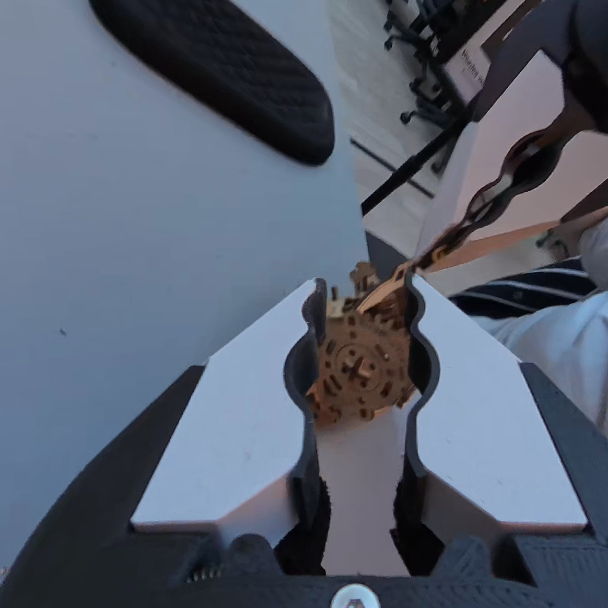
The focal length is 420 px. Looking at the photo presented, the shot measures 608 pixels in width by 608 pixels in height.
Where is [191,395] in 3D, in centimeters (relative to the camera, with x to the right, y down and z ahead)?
(-2.2, 1.9, 9.0)

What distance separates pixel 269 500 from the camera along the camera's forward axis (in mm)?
69

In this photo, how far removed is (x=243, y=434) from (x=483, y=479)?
0.142 ft

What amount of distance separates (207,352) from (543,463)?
0.551 feet

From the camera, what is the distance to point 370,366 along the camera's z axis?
188 mm

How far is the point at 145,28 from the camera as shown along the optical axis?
276mm

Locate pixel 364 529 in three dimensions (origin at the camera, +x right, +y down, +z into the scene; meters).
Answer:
(0.033, 0.117, 0.210)

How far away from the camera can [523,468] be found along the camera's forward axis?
0.213ft

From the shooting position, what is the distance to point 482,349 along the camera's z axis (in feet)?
0.30

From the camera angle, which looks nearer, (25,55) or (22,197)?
(22,197)

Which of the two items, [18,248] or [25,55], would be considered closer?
[18,248]

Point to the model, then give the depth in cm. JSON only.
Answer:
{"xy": [358, 370], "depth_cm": 18.8}

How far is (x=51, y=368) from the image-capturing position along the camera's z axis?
17.0 centimetres

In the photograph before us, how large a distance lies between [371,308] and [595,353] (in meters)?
0.21

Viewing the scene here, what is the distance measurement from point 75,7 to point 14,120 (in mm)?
108

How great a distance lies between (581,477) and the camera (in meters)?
0.06

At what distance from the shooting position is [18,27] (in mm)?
241
